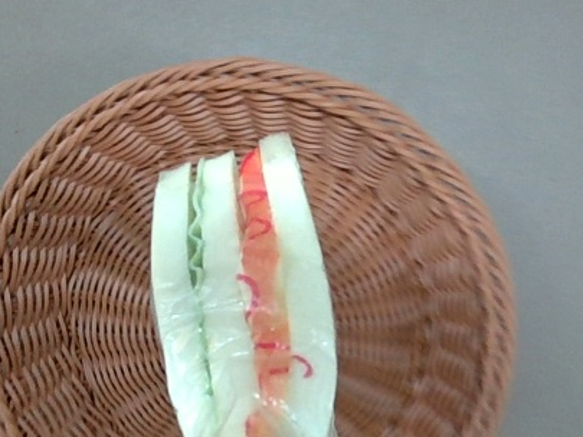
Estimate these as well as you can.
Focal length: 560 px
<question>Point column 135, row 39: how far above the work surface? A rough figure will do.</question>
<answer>Approximately 0.00 meters</answer>
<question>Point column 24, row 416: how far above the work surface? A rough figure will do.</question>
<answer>Approximately 0.04 meters</answer>
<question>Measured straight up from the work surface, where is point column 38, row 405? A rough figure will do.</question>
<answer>Approximately 0.04 meters</answer>
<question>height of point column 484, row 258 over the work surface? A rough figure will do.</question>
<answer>Approximately 0.06 meters</answer>
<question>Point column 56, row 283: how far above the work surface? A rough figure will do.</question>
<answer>Approximately 0.02 meters</answer>
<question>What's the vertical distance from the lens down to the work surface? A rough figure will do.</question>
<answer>Approximately 0.34 meters</answer>
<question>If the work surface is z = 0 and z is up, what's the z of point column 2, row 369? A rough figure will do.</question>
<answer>Approximately 0.05 meters</answer>
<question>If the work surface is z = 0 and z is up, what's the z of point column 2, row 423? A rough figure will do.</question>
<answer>Approximately 0.05 meters</answer>
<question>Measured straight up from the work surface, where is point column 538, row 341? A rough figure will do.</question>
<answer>Approximately 0.00 meters</answer>
